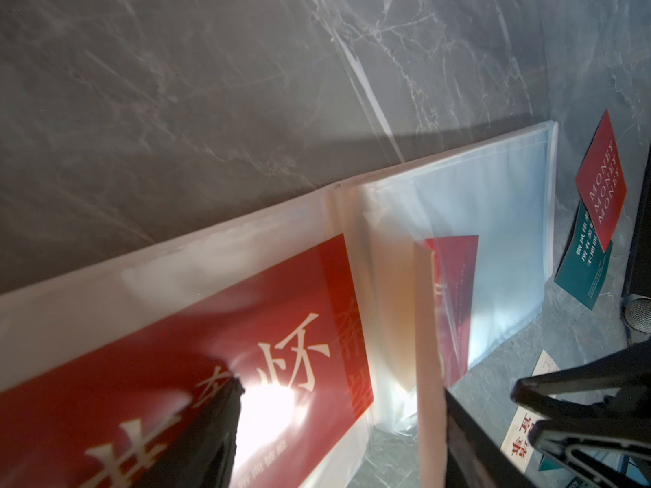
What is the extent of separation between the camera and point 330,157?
13.8 cm

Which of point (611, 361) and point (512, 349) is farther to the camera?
point (512, 349)

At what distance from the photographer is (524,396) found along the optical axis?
0.486ft

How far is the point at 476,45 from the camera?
0.578ft

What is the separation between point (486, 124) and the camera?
0.19 metres

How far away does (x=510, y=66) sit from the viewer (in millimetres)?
196

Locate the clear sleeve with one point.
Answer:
(480, 189)

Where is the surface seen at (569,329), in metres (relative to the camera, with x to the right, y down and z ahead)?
(0.303, 0.100, 0.331)

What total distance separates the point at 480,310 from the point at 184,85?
23.2cm

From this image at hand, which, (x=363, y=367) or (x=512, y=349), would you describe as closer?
(x=363, y=367)

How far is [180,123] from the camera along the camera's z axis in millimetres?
106

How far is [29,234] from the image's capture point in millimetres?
92

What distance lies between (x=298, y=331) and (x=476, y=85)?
0.19 m

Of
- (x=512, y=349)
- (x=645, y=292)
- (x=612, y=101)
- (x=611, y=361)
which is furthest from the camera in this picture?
(x=645, y=292)

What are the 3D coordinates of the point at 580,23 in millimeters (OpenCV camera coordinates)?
(230, -186, 236)

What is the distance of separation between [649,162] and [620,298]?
0.20 m

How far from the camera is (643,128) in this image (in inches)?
13.84

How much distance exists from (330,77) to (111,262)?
4.66 inches
